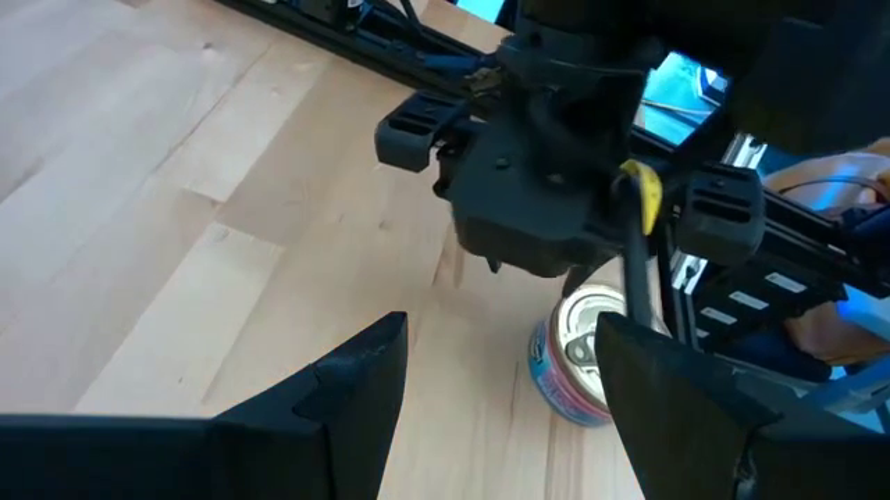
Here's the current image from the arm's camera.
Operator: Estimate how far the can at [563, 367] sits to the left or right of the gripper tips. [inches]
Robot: right 2.2
